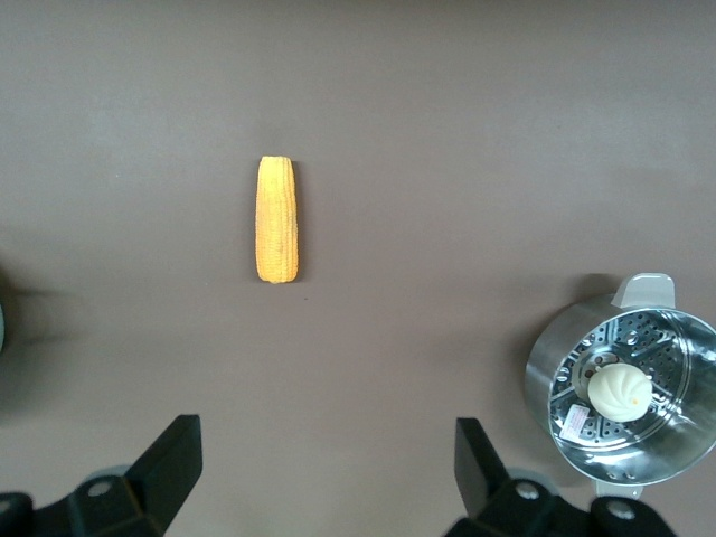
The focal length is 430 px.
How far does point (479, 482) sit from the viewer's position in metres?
0.118

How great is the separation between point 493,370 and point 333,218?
1.006 ft

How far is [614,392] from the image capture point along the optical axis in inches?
22.62

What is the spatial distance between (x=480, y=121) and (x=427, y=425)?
16.55 inches

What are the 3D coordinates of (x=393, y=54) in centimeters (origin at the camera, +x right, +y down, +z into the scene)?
(4.0, -26.4, 52.6)

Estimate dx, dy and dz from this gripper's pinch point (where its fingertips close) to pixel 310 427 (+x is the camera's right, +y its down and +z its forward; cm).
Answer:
(-6.1, 16.4, 45.0)

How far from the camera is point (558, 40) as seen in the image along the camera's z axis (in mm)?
528

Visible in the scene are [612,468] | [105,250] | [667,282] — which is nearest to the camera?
[667,282]

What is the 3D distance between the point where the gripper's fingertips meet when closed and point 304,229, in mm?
418

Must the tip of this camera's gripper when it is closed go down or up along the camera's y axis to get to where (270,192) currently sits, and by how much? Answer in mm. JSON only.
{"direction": "up", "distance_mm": 150}

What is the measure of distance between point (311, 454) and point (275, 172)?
39.8cm

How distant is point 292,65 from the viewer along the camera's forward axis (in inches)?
20.70

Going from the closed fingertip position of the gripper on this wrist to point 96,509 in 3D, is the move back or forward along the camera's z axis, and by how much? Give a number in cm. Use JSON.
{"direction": "back", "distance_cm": 6.7}

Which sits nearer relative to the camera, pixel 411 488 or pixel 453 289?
pixel 453 289

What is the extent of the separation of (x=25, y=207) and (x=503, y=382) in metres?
0.678

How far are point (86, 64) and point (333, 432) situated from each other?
57.2 cm

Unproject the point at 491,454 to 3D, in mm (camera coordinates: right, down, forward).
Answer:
(37, 53, 123)

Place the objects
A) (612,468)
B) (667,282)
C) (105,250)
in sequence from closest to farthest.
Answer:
1. (667,282)
2. (105,250)
3. (612,468)

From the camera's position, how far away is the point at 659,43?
1.744 ft

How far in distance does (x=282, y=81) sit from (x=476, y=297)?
0.372 meters

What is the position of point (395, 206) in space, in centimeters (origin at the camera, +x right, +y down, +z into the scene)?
(4.5, -8.2, 56.0)

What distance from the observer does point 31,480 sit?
619 mm

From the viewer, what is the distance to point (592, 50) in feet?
1.743

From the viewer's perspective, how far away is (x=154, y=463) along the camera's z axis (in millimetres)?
117

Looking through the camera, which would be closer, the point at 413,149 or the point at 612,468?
the point at 413,149

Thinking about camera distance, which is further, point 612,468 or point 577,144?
point 612,468

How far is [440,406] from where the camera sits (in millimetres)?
613
